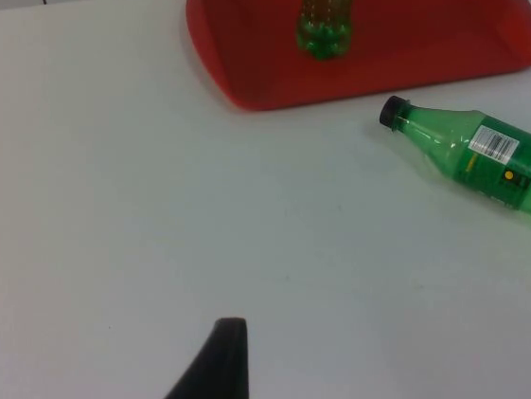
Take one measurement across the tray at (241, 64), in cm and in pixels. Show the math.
Physical size ≈ 38.5 cm
Opposite edges: (194, 47), (529, 4)
Size in the image = √((529 - 194)² + (47 - 4)²) = 338 px
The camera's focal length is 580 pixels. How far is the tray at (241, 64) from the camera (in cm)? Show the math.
Depth = focal length × physical size / size in the image = 580 × 38.5 / 338 = 66.1 cm
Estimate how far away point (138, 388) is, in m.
0.404
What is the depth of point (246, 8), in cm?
69.9
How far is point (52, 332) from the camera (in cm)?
43.1
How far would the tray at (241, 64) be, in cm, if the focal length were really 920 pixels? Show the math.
Depth = focal length × physical size / size in the image = 920 × 38.5 / 338 = 104.8 cm
